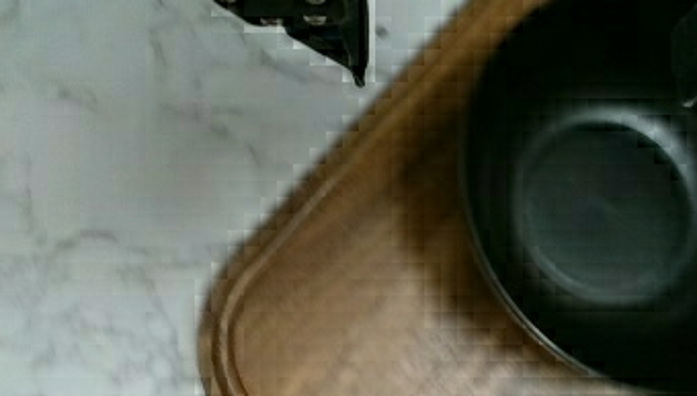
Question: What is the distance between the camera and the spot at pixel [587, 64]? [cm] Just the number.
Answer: 29.3

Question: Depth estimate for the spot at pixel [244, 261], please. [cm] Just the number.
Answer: 29.6

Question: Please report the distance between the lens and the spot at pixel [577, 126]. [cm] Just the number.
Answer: 30.8

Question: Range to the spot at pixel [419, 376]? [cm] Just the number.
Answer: 28.6

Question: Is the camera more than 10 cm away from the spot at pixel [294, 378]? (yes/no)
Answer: yes

